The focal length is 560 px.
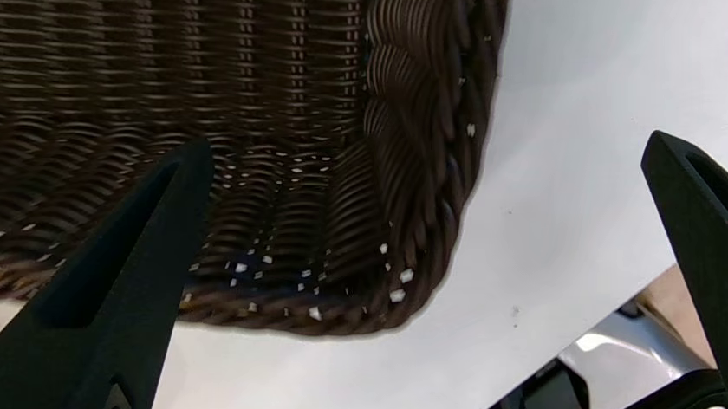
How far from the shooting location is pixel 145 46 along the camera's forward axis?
0.237 m

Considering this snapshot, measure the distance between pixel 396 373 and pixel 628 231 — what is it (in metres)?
0.151

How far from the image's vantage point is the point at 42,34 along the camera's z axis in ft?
0.775

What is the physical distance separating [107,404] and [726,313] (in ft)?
0.325

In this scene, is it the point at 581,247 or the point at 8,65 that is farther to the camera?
the point at 581,247

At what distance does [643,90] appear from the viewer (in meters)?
0.267

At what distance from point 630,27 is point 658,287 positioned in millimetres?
131

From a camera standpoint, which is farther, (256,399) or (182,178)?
(256,399)

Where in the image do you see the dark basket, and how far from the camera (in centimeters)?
(80, 34), 23.6 centimeters

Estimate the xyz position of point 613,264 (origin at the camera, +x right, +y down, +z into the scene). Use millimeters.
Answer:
(132, 32, 295)

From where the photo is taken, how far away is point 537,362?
1.044 feet

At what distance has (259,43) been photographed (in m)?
0.236

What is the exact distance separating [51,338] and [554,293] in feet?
0.895

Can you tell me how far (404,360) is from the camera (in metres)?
0.327

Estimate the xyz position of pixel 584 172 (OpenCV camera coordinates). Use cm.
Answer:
(11.3, -1.6, 28.3)

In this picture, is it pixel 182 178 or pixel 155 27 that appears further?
pixel 155 27

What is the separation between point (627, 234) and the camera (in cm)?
28.9

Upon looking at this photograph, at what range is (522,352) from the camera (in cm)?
31.7
